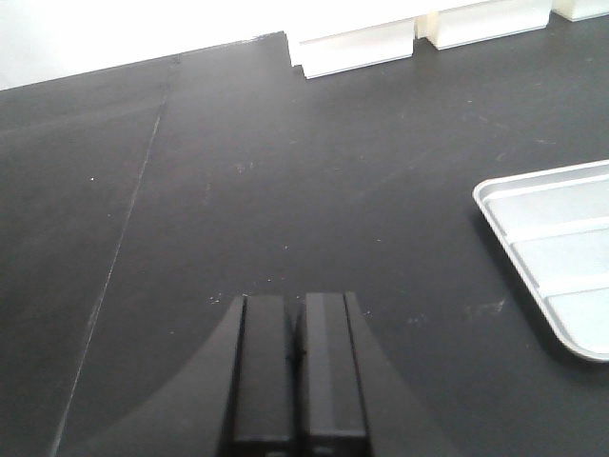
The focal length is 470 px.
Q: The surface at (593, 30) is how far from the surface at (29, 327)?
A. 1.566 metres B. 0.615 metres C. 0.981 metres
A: B. 0.615 metres
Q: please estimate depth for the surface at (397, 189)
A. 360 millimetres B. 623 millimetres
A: A. 360 millimetres
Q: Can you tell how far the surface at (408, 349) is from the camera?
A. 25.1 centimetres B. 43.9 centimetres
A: A. 25.1 centimetres
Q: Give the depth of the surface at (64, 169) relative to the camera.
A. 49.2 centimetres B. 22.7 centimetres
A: A. 49.2 centimetres
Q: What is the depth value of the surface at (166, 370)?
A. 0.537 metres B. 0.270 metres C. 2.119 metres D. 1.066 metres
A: B. 0.270 metres
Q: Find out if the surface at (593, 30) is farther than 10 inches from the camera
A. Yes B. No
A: A. Yes
